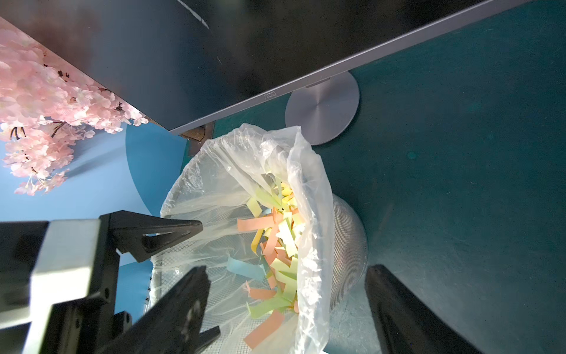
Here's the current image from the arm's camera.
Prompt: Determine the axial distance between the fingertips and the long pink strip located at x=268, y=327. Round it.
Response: 9cm

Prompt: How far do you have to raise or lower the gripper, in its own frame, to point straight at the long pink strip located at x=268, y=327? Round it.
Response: down 21cm

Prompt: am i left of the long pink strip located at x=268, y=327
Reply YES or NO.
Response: NO

